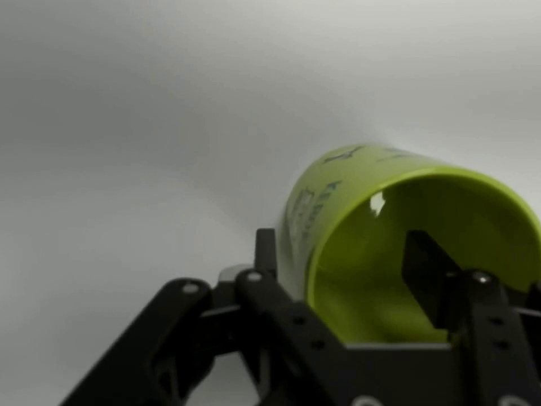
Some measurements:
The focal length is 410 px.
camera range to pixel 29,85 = 200 mm
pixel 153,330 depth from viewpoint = 99 mm
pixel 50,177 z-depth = 211 mm
